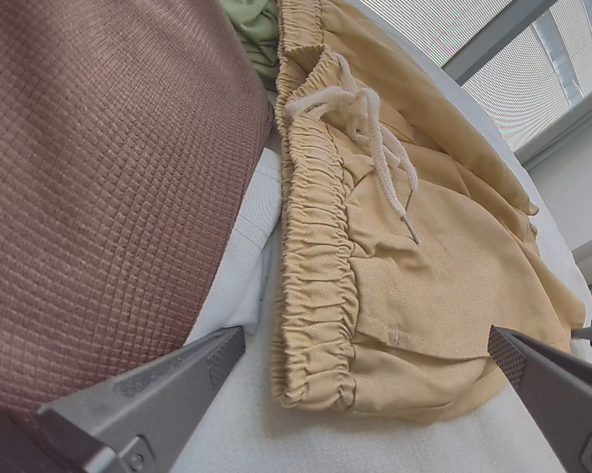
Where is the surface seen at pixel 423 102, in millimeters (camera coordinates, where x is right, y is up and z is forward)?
(96, 105, 170)

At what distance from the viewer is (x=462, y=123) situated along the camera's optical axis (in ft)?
0.596

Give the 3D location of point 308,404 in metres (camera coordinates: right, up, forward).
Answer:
(0.002, -0.057, 0.082)

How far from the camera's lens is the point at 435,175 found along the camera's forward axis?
0.666 feet

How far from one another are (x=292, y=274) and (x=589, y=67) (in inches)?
90.67

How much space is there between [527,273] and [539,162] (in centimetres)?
206.2

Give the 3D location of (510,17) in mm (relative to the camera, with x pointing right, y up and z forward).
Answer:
(1026, 1112, 746)

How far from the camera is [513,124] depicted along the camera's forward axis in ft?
4.326

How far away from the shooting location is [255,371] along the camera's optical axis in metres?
0.087

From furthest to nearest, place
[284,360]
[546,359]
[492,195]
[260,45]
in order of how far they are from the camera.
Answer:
[492,195] → [260,45] → [284,360] → [546,359]

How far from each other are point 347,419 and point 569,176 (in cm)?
228.8

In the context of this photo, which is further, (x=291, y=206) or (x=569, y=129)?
(x=569, y=129)

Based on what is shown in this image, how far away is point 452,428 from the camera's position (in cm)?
10.6

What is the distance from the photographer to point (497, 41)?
0.841 meters

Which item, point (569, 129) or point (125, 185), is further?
point (569, 129)

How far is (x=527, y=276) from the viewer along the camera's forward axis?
7.46 inches

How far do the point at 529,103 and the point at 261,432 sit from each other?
6.883 ft

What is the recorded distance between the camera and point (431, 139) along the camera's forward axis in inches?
7.80

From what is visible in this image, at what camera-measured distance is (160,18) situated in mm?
85

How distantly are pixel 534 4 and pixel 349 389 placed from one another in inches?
66.80

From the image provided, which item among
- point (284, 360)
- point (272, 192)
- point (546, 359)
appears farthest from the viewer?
point (272, 192)

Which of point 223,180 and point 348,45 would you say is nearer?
point 223,180

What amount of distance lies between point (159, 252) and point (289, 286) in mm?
44
